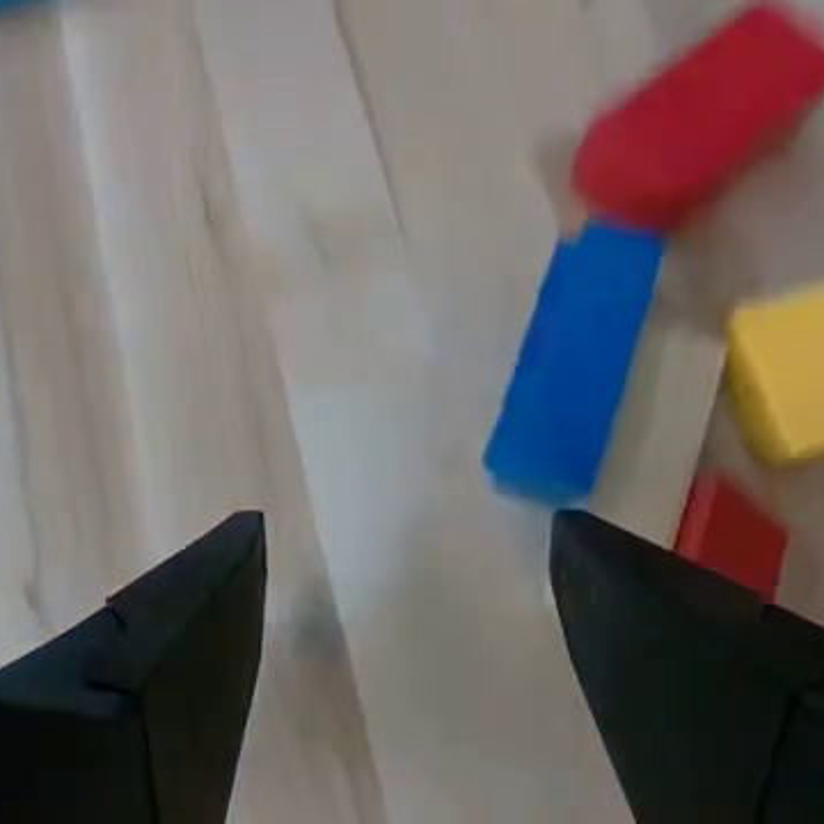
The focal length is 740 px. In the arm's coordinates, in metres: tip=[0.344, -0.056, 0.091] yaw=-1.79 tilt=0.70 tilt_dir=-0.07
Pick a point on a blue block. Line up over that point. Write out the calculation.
Blue block: at (564, 397)
Spot straight below the gripper: (422, 606)
Offset right in the picture ≈ 0.035 m
Offset up in the picture ≈ 0.042 m
Picture right, in the arm's axes = (cos(yaw), sin(yaw)) = (cos(-1.79), sin(-1.79)) = (-0.217, -0.976)
Picture up, in the arm's axes = (-sin(yaw), cos(yaw)) = (0.976, -0.217)
Move = offset right × picture right + offset up × picture up = 0.035 × (-0.217, -0.976) + 0.042 × (0.976, -0.217) = (0.033, -0.043) m
New position = tip + move = (0.344, -0.056) + (0.033, -0.043) = (0.377, -0.099) m
Length of the move = √(0.033² + (-0.043)²) = 0.054 m
Already lined up (within 0.02 m)? 0.054 ≥ 0.02, so no
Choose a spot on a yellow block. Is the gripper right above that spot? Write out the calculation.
Yellow block: at (813, 381)
Spot straight below the gripper: (422, 606)
Offset right in the picture ≈ 0.094 m
Offset up in the picture ≈ 0.048 m
Picture right, in the arm's axes = (cos(yaw), sin(yaw)) = (cos(-1.79), sin(-1.79)) = (-0.217, -0.976)
Picture up, in the arm's axes = (-sin(yaw), cos(yaw)) = (0.976, -0.217)
Move = offset right × picture right + offset up × picture up = 0.094 × (-0.217, -0.976) + 0.048 × (0.976, -0.217) = (0.026, -0.102) m
New position = tip + move = (0.344, -0.056) + (0.026, -0.102) = (0.370, -0.158) m
Length of the move = √(0.026² + (-0.102)²) = 0.105 m
Lined up (within 0.02 m)? 0.105 ≥ 0.02, so no
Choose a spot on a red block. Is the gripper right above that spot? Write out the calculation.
Red block: at (669, 145)
Spot straight below the gripper: (422, 606)
Offset right in the picture ≈ 0.066 m
Offset up in the picture ≈ 0.105 m
Picture right, in the arm's axes = (cos(yaw), sin(yaw)) = (cos(-1.79), sin(-1.79)) = (-0.217, -0.976)
Picture up, in the arm's axes = (-sin(yaw), cos(yaw)) = (0.976, -0.217)
Move = offset right × picture right + offset up × picture up = 0.066 × (-0.217, -0.976) + 0.105 × (0.976, -0.217) = (0.088, -0.087) m
New position = tip + move = (0.344, -0.056) + (0.088, -0.087) = (0.432, -0.143) m
Length of the move = √(0.088² + (-0.087)²) = 0.124 m
Lined up (within 0.02 m)? 0.124 ≥ 0.02, so no
